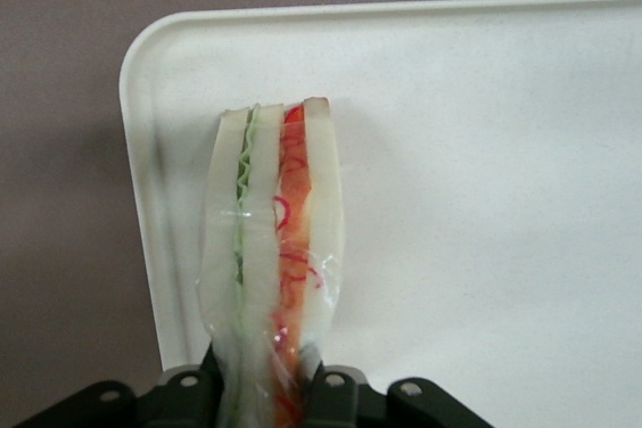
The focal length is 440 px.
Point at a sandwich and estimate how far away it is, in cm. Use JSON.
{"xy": [271, 255], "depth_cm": 13.2}
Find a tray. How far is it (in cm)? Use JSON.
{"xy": [480, 208], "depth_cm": 22.5}
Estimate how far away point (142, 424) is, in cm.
9.9
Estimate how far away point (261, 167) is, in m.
0.148
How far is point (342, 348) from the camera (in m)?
0.246
